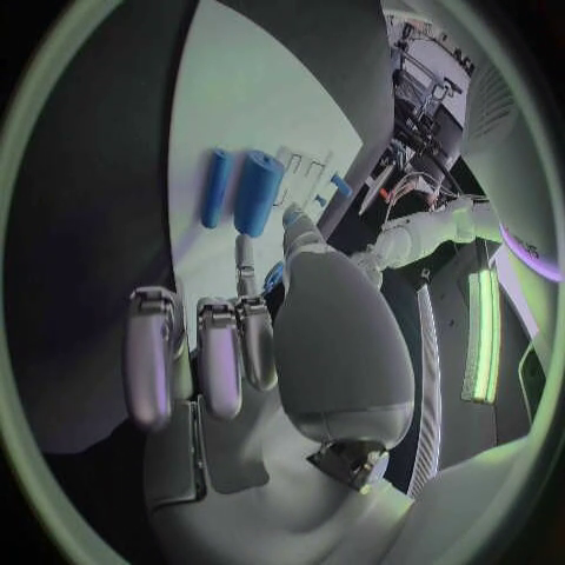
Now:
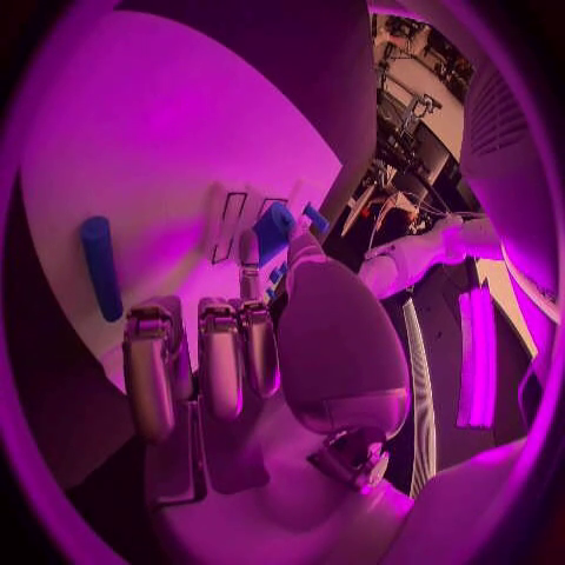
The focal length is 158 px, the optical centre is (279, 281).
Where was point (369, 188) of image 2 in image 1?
[387, 168]
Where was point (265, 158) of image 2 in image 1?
[310, 132]
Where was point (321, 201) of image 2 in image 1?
[345, 173]
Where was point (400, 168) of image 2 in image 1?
[417, 150]
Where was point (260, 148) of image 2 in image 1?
[309, 125]
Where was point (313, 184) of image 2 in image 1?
[339, 156]
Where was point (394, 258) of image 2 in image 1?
[409, 231]
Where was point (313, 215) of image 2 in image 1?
[339, 183]
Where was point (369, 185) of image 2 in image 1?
[387, 165]
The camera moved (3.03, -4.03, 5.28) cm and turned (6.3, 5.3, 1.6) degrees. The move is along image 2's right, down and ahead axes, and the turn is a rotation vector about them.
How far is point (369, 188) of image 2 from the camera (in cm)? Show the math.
In image 1: (387, 168)
Lens distortion: too large to triangulate
Depth by eye ≈ 136.5 cm
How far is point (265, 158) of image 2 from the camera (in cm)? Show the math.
In image 1: (310, 132)
Lens distortion: too large to triangulate
Depth by eye ≈ 12.0 cm
